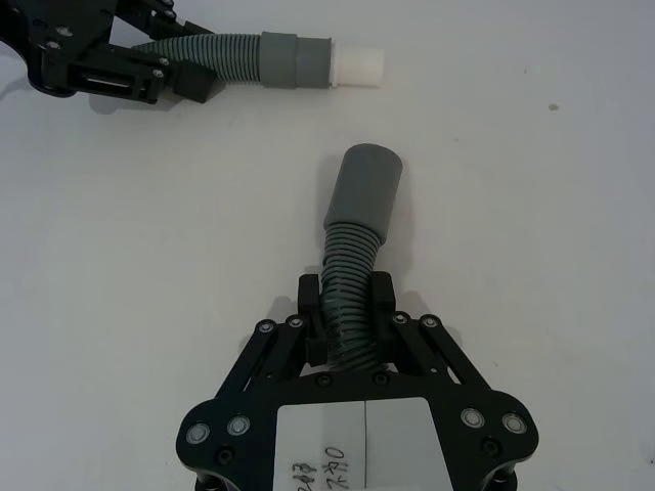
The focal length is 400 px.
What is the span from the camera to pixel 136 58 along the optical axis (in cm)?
17.7

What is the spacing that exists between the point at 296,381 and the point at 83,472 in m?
0.116

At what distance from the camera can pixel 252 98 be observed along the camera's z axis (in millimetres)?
222

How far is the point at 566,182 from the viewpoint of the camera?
0.203 metres

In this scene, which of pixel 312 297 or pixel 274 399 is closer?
pixel 274 399

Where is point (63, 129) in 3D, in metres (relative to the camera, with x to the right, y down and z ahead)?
(-0.146, -0.064, 0.219)

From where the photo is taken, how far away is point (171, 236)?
19.7 centimetres

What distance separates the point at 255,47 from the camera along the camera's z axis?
0.658ft

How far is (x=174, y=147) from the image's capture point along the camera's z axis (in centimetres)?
21.3

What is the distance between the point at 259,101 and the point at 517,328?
0.573 feet

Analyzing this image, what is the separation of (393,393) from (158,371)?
0.114 meters

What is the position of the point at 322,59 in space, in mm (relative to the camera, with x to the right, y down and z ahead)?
(-3, -95, 205)

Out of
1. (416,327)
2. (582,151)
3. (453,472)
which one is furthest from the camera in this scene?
(582,151)

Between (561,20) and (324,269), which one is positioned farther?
(561,20)

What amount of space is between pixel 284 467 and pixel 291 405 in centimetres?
1.7

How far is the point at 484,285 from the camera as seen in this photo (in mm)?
187

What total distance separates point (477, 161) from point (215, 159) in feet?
0.449

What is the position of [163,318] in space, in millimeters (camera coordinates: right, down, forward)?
(-76, 34, 184)

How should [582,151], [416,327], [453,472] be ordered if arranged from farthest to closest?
[582,151], [416,327], [453,472]

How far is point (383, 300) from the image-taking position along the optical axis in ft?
0.521

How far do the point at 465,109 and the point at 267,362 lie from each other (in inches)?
6.69

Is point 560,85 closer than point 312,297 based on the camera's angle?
No

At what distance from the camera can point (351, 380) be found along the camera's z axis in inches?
4.57
